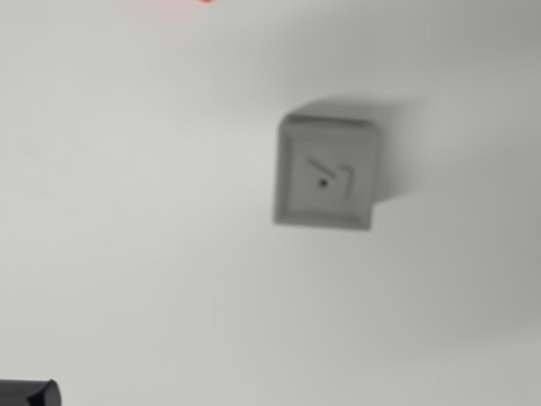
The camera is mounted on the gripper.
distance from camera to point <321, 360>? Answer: That's 40.8 cm.
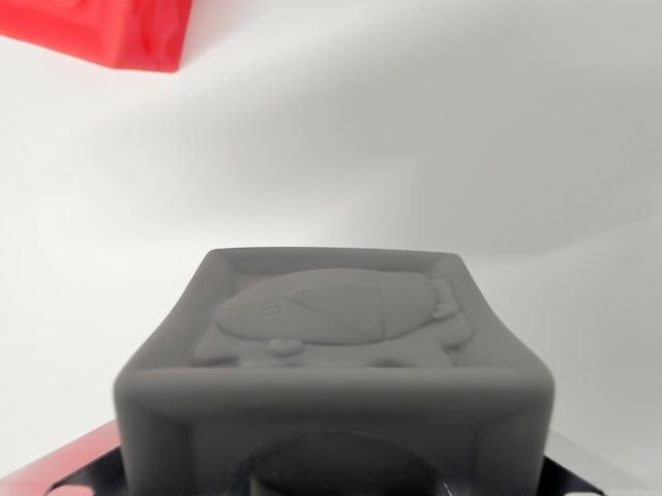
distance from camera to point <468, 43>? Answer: That's 18.0 cm.
